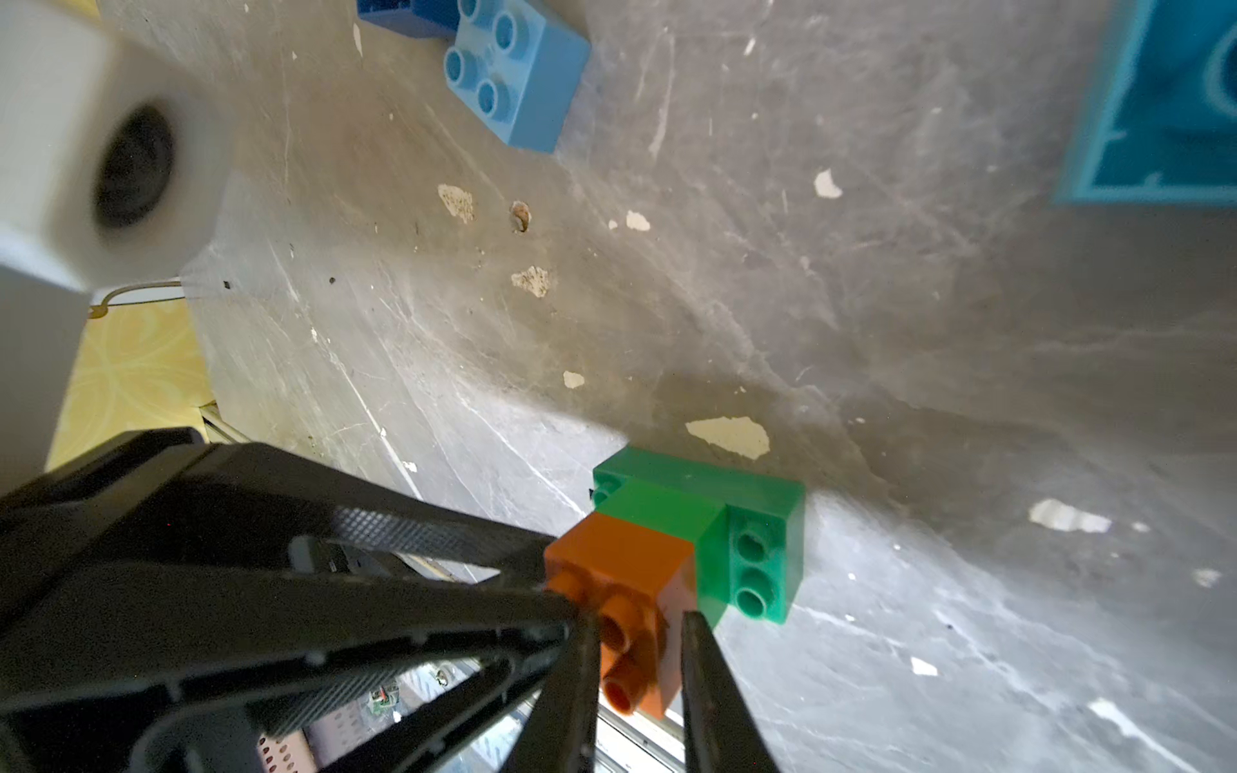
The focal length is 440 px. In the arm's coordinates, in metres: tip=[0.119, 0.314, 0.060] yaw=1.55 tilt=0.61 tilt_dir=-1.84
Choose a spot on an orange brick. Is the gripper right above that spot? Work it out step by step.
Orange brick: at (622, 556)
Spot straight below the gripper: (635, 636)
Error right in the picture ≈ -0.006 m
Error up in the picture ≈ 0.014 m
Picture right, in the arm's axes = (cos(yaw), sin(yaw)) = (cos(1.55), sin(1.55)) = (0.021, 1.000)
Picture up, in the arm's axes = (-sin(yaw), cos(yaw)) = (-1.000, 0.021)
Move = error right * picture right + error up * picture up = -0.006 * (0.021, 1.000) + 0.014 * (-1.000, 0.021) = (-0.014, -0.006) m
Goal = tip + move = (0.119, 0.314) + (-0.014, -0.006) = (0.105, 0.308) m
Length of the move = sqrt((-0.014)^2 + (-0.006)^2) = 0.015 m
Lined up (within 0.02 m)? 0.015 < 0.02, so yes
